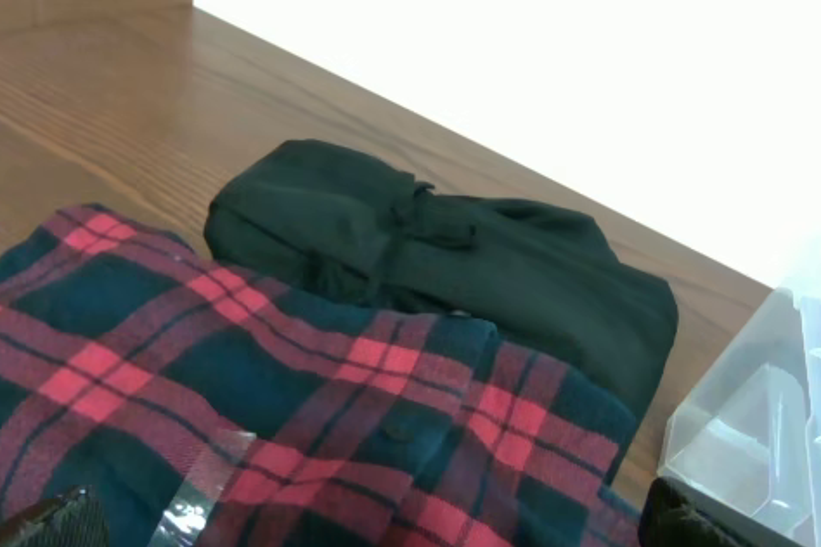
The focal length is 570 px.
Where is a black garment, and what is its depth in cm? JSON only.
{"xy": [326, 218], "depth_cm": 31.7}
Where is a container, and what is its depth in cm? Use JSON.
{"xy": [792, 423], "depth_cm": 19.7}
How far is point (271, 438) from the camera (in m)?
0.19
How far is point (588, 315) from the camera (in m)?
0.33
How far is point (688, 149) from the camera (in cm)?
51.7
